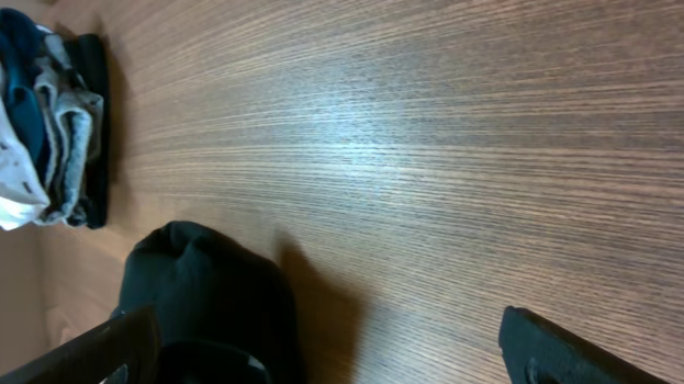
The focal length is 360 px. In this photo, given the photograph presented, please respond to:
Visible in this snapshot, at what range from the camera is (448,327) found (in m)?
0.187

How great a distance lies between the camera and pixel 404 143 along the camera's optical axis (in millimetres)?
194

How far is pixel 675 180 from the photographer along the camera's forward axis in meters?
0.128

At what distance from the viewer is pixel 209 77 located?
0.989 ft

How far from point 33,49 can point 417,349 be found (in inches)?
20.04

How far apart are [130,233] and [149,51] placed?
0.221m

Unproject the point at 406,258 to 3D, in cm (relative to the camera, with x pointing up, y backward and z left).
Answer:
(-3.7, -19.9, -3.6)

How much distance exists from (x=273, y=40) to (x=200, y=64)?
0.097 metres

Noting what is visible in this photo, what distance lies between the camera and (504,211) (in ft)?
0.541

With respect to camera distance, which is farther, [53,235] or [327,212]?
[53,235]

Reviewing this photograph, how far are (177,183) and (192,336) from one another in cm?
19.4

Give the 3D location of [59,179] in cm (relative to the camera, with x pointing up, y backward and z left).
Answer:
(1.5, -41.7, 33.7)

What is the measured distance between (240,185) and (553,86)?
22.3 centimetres

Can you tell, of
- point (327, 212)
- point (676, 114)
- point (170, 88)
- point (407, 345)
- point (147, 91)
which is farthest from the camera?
point (147, 91)

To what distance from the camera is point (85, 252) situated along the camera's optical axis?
0.560 metres

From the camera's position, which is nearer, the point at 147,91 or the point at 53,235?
the point at 147,91

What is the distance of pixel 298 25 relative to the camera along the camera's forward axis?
0.765 ft

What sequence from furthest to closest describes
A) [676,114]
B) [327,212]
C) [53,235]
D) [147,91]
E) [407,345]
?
[53,235], [147,91], [327,212], [407,345], [676,114]

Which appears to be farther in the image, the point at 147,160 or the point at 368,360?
the point at 147,160

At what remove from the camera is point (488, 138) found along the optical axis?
0.167m

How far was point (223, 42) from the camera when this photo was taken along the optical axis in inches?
11.22

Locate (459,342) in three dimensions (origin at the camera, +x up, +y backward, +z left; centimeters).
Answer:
(-7.8, -18.4, -6.1)

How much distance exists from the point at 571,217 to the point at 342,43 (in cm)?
15.3
